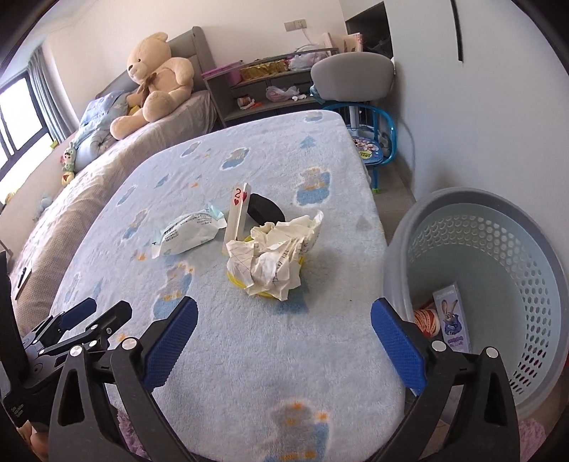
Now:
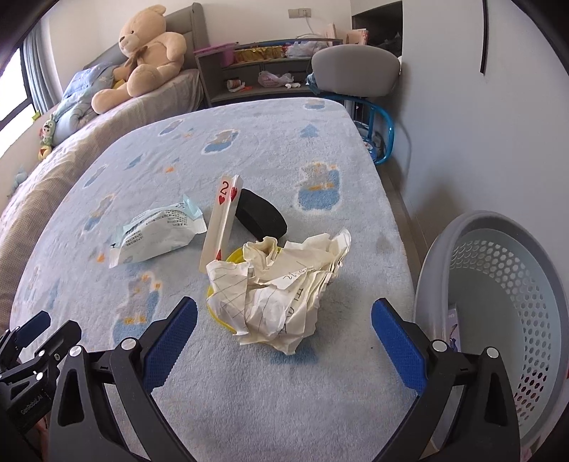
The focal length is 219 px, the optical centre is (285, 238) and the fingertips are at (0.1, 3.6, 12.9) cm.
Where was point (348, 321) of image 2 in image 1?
[332, 281]
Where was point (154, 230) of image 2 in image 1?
[187, 229]
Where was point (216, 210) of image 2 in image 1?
[232, 210]
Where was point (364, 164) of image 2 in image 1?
[351, 164]
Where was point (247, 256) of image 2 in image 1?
[253, 235]
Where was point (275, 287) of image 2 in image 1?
[269, 250]
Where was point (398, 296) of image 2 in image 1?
[373, 262]
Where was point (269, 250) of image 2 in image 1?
[268, 231]
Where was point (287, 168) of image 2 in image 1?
[288, 175]
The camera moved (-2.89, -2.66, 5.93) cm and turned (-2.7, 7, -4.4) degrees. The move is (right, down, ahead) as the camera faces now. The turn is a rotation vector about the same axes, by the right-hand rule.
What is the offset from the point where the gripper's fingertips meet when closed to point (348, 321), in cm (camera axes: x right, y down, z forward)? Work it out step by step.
In image 1: (332, 281)
Lens distortion: too large to triangulate
Depth ≈ 14.3 cm
Right of the camera ≈ 4.5 cm
Down from the camera ≈ 5.9 cm
From the fingertips = (right, down, depth) - fingertips = (4.5, 5.9, 14.3) - (0.1, 3.6, 12.9) = (4.4, 2.3, 1.4) cm
Would the fingertips close on that exact spot? no
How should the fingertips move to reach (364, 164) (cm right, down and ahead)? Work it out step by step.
In image 1: (351, 164)
Lens distortion: small
Without the rotation = (351, 164) rotated by (2.7, -7, 4.4) degrees = (329, 159)
Shift in x = 329 - 364 = -35 px
Pixels from centre = 329 - 285 = 44 px
Depth = (focal length * move right - pixels from centre * move ahead) / shift = (219 * (-2.89) - 44 * 5.93) / (-35) = (-632.91 - 260.92) / (-35) = -893.83 / (-35) = 25.5 cm
Right of the camera ≈ 10.1 cm
Down from the camera ≈ -9.4 cm
From the fingertips = (right, down, depth) - fingertips = (10.1, -9.4, 25.5) - (0.1, 3.6, 12.9) = (10.0, -13.0, 12.6) cm
Would the fingertips close on that exact spot? no
